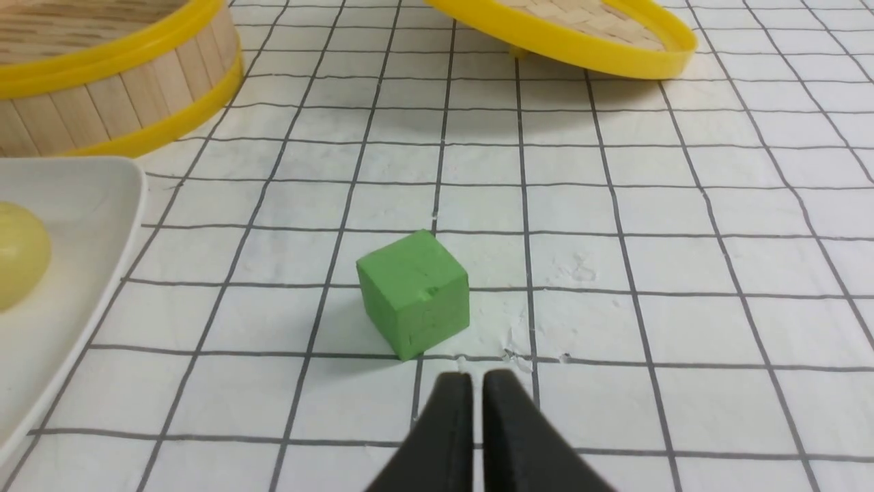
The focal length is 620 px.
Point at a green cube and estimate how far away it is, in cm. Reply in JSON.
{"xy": [411, 274], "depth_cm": 25.2}
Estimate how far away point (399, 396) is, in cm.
25.4
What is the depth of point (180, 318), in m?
0.286
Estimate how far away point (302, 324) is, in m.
0.282
